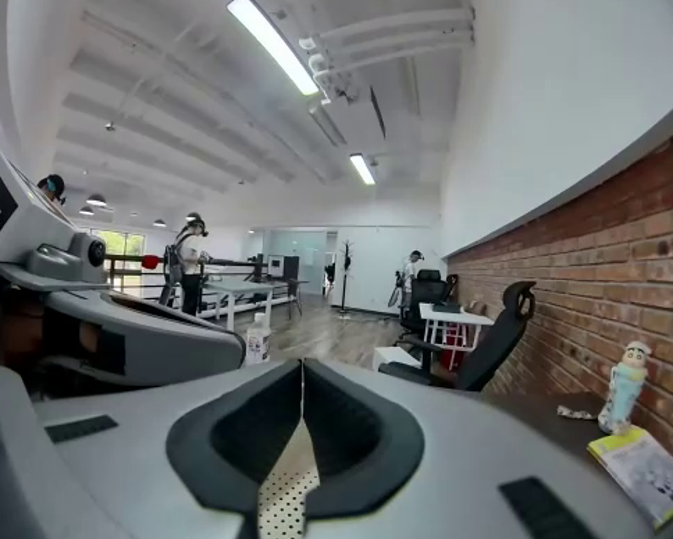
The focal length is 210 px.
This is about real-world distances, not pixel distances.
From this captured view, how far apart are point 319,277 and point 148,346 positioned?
18.178ft

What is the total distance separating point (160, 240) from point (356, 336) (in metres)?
5.531

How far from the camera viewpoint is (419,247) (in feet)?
15.354

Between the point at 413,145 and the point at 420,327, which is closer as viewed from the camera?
the point at 420,327

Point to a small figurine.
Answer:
(623, 389)

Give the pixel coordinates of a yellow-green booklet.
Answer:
(644, 465)

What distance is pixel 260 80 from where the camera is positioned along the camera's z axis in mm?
2063

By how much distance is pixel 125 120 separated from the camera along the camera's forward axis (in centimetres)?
220.8

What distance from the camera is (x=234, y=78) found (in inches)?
77.07

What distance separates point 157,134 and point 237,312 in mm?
4188

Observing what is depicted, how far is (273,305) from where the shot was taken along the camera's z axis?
16.528ft

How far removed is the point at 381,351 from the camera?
2.177m

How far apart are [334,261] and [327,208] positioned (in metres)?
1.431

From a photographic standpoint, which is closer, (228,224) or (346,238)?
(346,238)

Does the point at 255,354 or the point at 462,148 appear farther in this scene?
the point at 462,148

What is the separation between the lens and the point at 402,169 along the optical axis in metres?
4.140

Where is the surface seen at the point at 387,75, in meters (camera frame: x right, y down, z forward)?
(0.658, -2.163, 1.855)

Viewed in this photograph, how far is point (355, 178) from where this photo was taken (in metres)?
5.224

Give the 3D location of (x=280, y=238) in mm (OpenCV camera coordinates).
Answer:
(-1609, -879, 5836)
